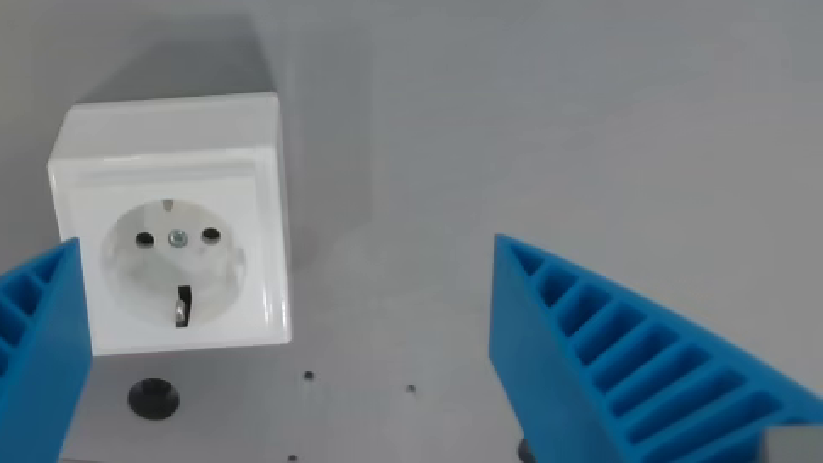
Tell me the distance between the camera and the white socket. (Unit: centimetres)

27.1 centimetres

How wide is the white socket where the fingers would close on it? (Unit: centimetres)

6.1 centimetres

